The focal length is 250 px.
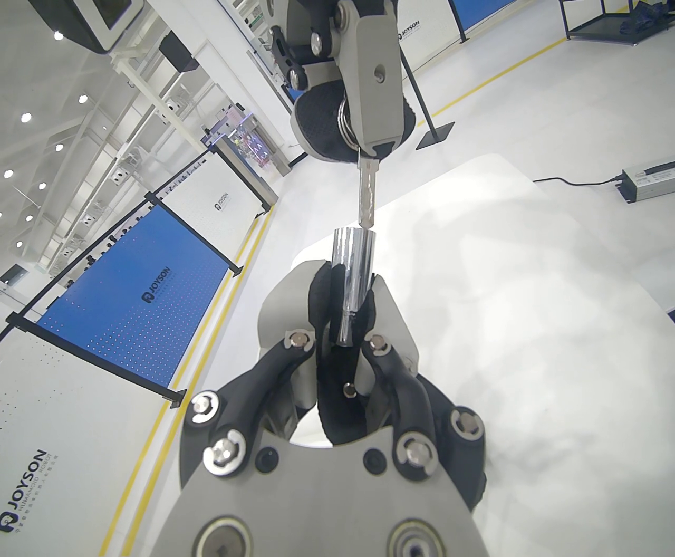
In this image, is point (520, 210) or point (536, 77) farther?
point (536, 77)

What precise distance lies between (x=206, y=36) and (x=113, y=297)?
4387 mm

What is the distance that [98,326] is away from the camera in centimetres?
170.4

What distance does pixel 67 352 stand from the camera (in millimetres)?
1547

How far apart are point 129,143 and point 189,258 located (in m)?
4.14

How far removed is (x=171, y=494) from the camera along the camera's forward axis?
1342mm

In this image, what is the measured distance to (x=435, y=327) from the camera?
378 mm

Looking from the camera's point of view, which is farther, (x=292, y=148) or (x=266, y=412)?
(x=292, y=148)

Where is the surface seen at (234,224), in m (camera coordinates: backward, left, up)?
(-3.342, 1.173, 0.779)

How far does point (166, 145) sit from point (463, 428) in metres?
6.53

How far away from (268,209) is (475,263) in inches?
158.05

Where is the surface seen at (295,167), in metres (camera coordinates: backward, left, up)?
(-4.903, 0.537, 2.261)

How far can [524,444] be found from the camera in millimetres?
235

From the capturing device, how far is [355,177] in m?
2.68

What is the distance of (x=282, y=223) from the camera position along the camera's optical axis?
3.20m

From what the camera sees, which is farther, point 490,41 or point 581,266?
point 490,41

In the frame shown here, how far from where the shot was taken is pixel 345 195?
2.54 meters

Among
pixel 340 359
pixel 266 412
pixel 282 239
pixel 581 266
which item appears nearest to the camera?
pixel 266 412

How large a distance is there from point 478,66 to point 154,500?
4.84 metres

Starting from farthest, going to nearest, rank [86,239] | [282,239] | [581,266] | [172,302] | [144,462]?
[86,239] → [282,239] → [172,302] → [144,462] → [581,266]

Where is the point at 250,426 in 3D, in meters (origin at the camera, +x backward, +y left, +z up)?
(-0.065, 0.019, -0.038)

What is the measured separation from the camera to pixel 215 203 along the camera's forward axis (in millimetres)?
3139

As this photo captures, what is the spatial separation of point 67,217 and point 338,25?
6.79 m
